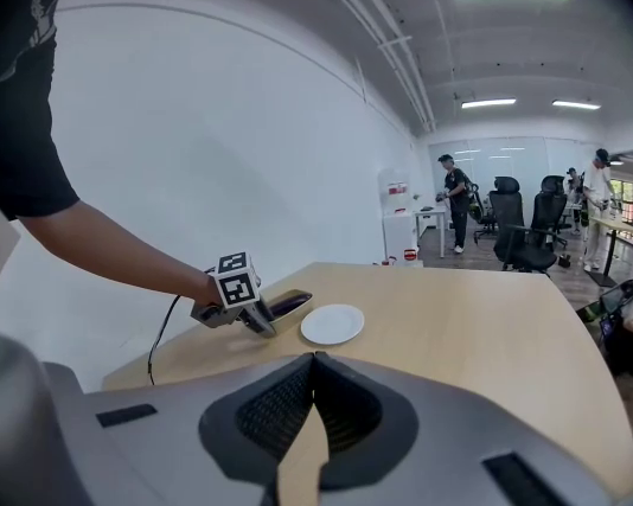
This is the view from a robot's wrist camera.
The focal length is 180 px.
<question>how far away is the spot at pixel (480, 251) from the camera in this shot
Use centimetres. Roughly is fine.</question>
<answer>Maybe 233 cm.</answer>
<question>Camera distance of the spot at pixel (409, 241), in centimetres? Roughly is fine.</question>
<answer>Depth: 167 cm.</answer>
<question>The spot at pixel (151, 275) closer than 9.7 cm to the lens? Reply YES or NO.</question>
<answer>NO</answer>
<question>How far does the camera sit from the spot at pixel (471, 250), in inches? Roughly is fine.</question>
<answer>The depth is 97 in.</answer>
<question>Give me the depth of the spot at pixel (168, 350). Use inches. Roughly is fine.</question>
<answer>Maybe 16 in.</answer>
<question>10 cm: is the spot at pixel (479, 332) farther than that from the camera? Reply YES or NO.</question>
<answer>YES</answer>
